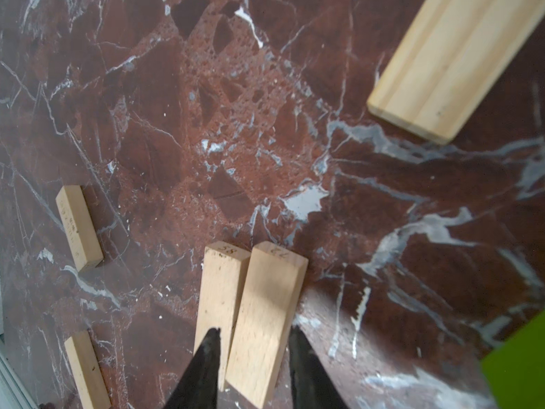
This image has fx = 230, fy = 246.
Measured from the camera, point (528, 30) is 0.071 m away.
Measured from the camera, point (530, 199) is 0.084 m away.
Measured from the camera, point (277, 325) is 0.111 m away.
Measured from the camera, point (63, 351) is 0.266 m away.
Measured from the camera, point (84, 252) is 0.196 m away.
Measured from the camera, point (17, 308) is 0.345 m away.
